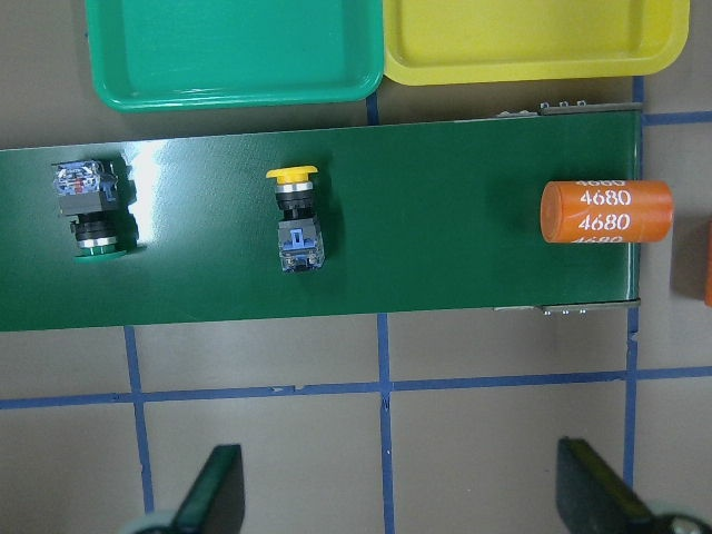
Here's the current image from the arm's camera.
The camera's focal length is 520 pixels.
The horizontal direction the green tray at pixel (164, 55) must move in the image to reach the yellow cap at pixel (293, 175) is right.
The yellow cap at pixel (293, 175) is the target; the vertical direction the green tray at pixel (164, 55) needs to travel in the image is down.
